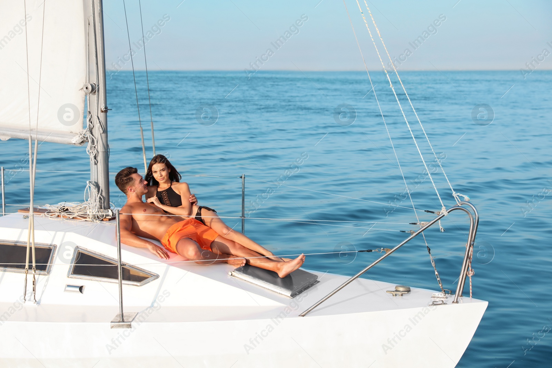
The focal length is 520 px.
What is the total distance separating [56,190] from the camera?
10.3m

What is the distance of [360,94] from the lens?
131ft

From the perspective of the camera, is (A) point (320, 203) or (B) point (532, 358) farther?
(A) point (320, 203)

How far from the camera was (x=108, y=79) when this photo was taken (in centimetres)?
5262

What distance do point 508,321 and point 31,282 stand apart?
481 cm

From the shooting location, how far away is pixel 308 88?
47.0 metres

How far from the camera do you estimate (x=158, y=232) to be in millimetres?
4418

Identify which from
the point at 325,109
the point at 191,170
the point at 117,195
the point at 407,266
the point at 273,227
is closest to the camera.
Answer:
the point at 407,266

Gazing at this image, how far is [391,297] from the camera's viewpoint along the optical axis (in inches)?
156

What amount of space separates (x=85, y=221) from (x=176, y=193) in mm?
828

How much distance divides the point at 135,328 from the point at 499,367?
3476mm

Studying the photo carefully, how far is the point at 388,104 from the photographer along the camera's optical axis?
30703mm

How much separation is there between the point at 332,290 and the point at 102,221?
211 centimetres

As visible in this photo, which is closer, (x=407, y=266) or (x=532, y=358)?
(x=532, y=358)

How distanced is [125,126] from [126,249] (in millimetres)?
16774

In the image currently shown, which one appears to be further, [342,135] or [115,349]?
[342,135]

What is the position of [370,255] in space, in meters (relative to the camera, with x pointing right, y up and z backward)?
(1.35, -1.03, -7.44)

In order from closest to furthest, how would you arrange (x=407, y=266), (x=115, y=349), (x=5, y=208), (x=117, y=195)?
(x=115, y=349) → (x=5, y=208) → (x=407, y=266) → (x=117, y=195)

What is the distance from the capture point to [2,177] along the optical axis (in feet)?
16.4

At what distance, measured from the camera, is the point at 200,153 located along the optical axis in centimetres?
1436

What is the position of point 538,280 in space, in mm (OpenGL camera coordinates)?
(3364, -1240, -6684)

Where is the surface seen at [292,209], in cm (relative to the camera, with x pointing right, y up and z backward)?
(29, -44, -905)

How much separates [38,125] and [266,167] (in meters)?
8.36
